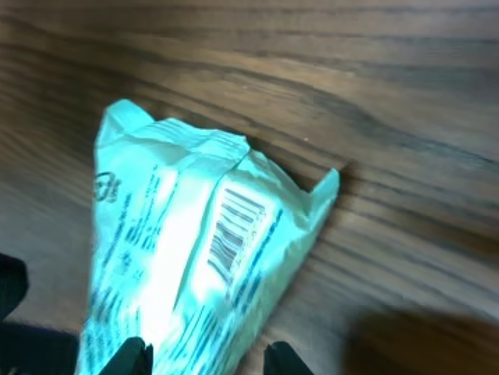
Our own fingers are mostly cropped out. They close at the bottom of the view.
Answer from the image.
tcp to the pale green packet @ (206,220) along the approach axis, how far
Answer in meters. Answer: Roughly 0.036 meters.
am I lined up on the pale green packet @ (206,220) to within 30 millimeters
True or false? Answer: true
